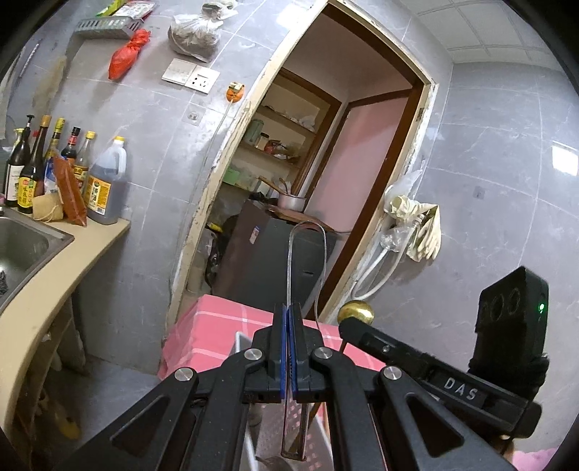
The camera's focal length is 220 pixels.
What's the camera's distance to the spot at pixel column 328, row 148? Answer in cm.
185.7 centimetres
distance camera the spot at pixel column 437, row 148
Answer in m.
0.836 metres
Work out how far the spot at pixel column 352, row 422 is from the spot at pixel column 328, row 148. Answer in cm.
210.1 centimetres
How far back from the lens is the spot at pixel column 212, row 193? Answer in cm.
67.9 centimetres
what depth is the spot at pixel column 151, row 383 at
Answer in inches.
31.6 inches
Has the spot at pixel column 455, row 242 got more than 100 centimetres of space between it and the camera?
no
